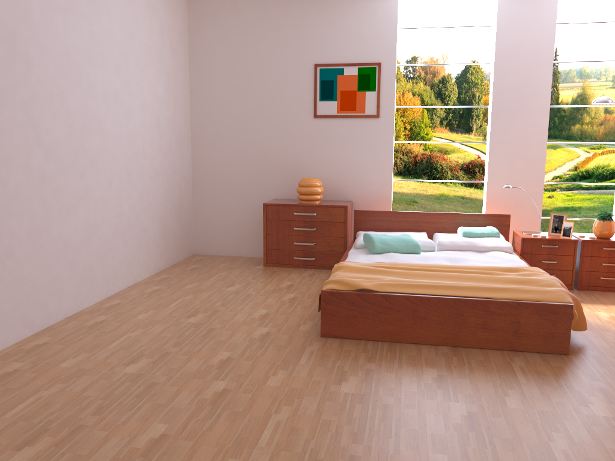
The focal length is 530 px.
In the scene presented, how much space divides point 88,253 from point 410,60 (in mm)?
4930

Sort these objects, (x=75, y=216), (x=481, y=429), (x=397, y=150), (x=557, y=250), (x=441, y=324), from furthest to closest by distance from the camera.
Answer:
(x=397, y=150) > (x=557, y=250) > (x=75, y=216) > (x=441, y=324) > (x=481, y=429)

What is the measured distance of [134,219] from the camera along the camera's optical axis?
14.6ft

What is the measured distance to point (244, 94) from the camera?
5.38 meters

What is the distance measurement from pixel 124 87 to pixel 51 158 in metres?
1.09

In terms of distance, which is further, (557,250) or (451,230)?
(451,230)

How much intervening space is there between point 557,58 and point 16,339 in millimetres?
6519

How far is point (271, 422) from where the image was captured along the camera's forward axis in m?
2.25

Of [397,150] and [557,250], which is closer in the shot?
[557,250]

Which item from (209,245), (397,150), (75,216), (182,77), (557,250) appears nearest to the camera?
(75,216)

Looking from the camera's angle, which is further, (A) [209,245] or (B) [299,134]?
(A) [209,245]

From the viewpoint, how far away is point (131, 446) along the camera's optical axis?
6.78ft

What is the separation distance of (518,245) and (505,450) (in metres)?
2.79

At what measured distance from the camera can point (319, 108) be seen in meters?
5.26

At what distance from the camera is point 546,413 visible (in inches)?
92.4

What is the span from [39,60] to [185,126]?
2204mm

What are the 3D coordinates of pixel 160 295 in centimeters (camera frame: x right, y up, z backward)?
(-115, -51, -417)

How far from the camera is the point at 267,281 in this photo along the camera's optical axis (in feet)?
15.2

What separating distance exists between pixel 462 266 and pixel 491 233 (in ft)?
3.43

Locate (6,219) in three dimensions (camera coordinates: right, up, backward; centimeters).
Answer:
(-171, 6, -303)

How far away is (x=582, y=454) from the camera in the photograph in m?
2.04

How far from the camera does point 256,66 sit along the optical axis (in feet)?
17.4

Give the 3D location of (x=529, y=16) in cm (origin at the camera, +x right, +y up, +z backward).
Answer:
(200, 193, -480)
